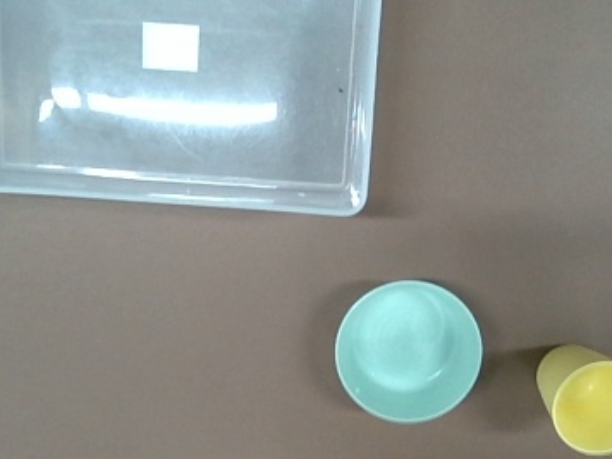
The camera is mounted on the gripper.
(1) depth from camera for the point at [219, 189]
1: 1.96 meters
2: 3.66 meters
3: 1.05 meters
4: 0.57 meters
Solution: 4
(2) How far away from the viewer does the point at [427, 298] sit?
1: 2.16 meters
2: 1.11 meters
3: 0.57 meters
4: 4.20 meters
Solution: 3
(3) Find the distance between the point at [365, 88] and the camera.
1: 0.27 meters
2: 0.49 meters
Solution: 2
(4) What's the camera's distance to the point at [507, 308]?
1: 0.57 meters
2: 0.37 meters
3: 0.87 meters
Solution: 1
(5) What is the distance between the camera and the point at [299, 389]?
1: 1.95 meters
2: 0.59 meters
3: 1.07 meters
Solution: 2
